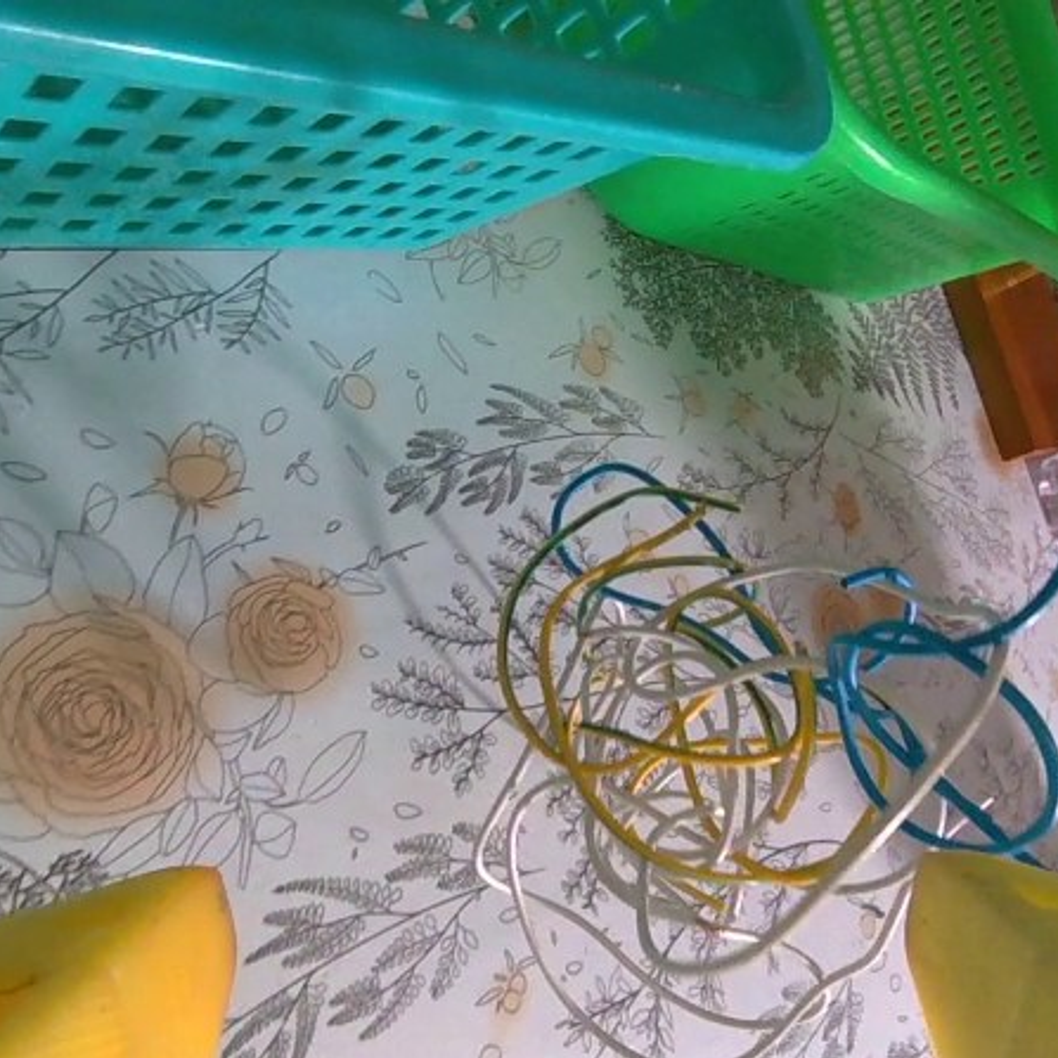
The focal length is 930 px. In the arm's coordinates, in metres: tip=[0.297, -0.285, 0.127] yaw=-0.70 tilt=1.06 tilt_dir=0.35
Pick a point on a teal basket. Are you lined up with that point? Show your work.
Teal basket: pixel (261, 128)
Going straight down, the gripper lands at: (183, 934)
Error right in the picture ≈ -0.031 m, ignoring height (the point only appears right of the landing spot because of the viewpoint)
Error up in the picture ≈ 0.115 m
Picture right, in the arm's axes = (cos(yaw), sin(yaw)) = (cos(-0.70), sin(-0.70)) = (0.765, -0.644)
Picture up, in the arm's axes = (-sin(yaw), cos(yaw)) = (0.644, 0.765)
Move = error right × picture right + error up × picture up = -0.031 × (0.765, -0.644) + 0.115 × (0.644, 0.765) = (0.050, 0.108) m
Goal = tip + move = (0.297, -0.285) + (0.050, 0.108) = (0.347, -0.177) m
Length of the move = √(0.050² + 0.108²) = 0.119 m
Lined up (within 0.02 m)? 0.119 ≥ 0.02, so no
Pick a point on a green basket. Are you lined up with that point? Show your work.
Green basket: pixel (947, 117)
Going straight down, the gripper lands at: (183, 934)
Error right in the picture ≈ 0.272 m
Error up in the picture ≈ 0.346 m
Picture right, in the arm's axes = (cos(yaw), sin(yaw)) = (cos(-0.70), sin(-0.70)) = (0.765, -0.644)
Picture up, in the arm's axes = (-sin(yaw), cos(yaw)) = (0.644, 0.765)
Move = error right × picture right + error up × picture up = 0.272 × (0.765, -0.644) + 0.346 × (0.644, 0.765) = (0.431, 0.090) m
Goal = tip + move = (0.297, -0.285) + (0.431, 0.090) = (0.728, -0.195) m
Length of the move = √(0.431² + 0.090²) = 0.440 m
Lined up (within 0.02 m)? 0.440 ≥ 0.02, so no
